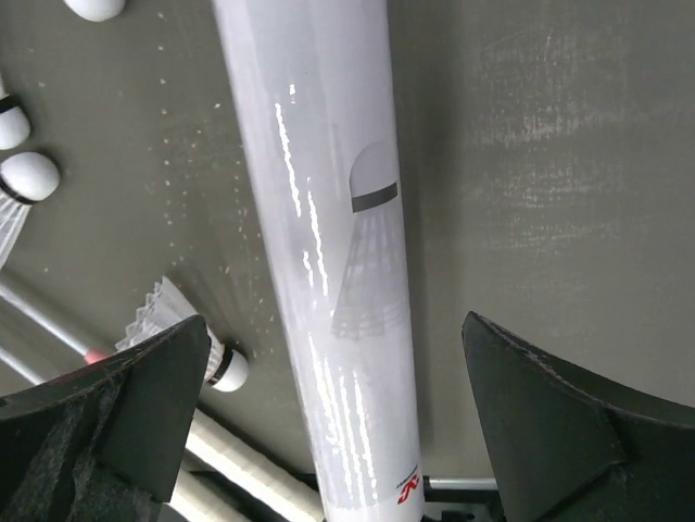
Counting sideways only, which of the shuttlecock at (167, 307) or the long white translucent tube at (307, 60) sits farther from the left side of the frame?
the long white translucent tube

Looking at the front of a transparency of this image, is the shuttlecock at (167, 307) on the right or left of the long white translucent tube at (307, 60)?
left

